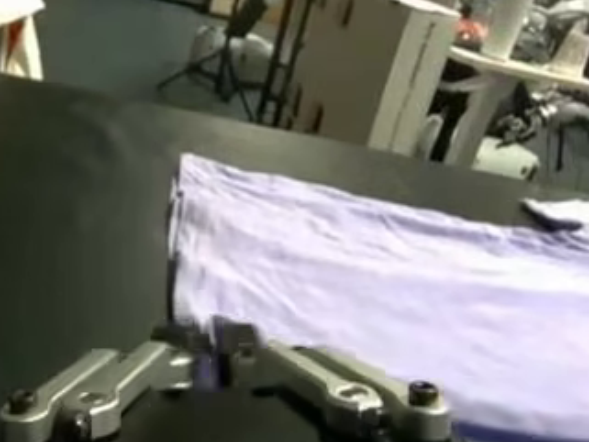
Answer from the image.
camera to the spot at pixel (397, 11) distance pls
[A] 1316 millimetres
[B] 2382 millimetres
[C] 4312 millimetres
A
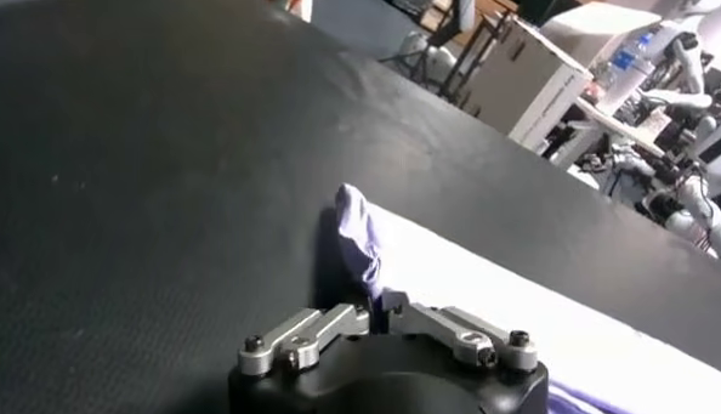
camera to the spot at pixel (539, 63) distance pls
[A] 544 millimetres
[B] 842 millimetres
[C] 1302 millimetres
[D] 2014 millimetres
C
